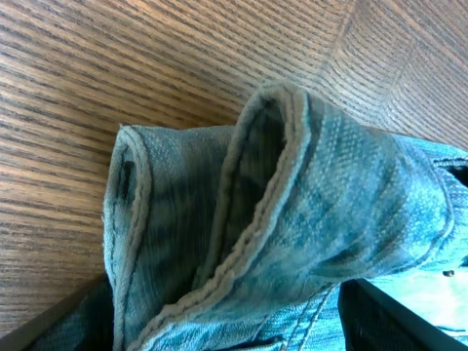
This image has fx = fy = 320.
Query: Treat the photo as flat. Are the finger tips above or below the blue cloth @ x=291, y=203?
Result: below
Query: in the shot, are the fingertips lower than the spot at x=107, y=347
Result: no
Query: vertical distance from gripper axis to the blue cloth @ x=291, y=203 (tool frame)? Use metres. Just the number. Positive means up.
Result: 0.040
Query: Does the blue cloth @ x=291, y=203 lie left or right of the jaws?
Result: right
